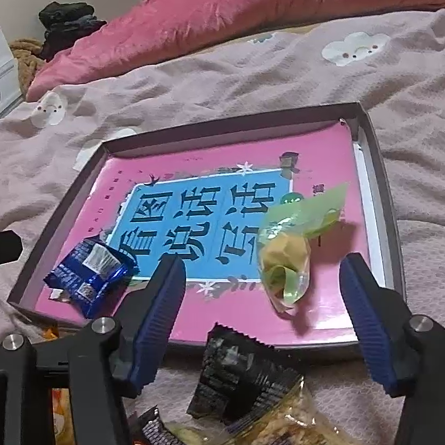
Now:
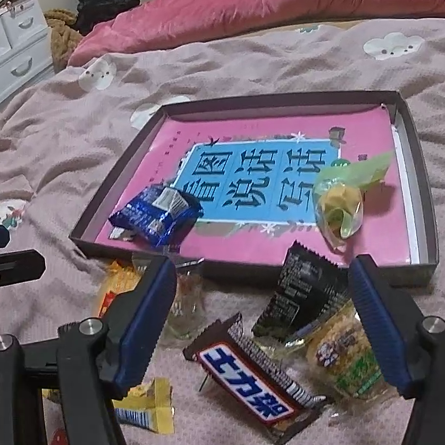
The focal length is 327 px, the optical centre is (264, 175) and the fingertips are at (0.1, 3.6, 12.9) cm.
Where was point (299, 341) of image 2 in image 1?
[229, 438]
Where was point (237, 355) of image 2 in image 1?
out of view
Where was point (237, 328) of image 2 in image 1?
[153, 427]
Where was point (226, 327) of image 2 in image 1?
[141, 424]
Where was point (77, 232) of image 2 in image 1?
[16, 294]
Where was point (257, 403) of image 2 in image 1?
out of view
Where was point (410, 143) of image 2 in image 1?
[374, 165]
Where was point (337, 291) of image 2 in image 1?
[273, 381]
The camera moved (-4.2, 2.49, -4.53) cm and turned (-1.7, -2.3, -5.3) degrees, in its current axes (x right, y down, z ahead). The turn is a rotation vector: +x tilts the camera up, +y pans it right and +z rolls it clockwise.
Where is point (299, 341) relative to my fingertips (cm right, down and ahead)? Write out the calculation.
In image 1: (229, 438)
Lens distortion: too large to triangulate
Depth by eye ≈ 16.5 cm
Right of the camera ≈ 1.9 cm
Down from the camera ≈ 9.2 cm
Offset = (right, down, depth) - fingertips = (1.9, 9.2, 16.5) - (0.1, 3.6, 12.9) = (1.8, 5.6, 3.6) cm
Is that point where the fingertips would close? no
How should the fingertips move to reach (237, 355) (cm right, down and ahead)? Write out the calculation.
In image 1: out of view, so can't triangulate
Depth by eye ≈ 15.1 cm
Right of the camera ≈ -1.4 cm
Down from the camera ≈ 9.3 cm
Offset = (right, down, depth) - fingertips = (-1.4, 9.3, 15.1) - (0.1, 3.6, 12.9) = (-1.5, 5.7, 2.2) cm
Is that point where the fingertips would close? no
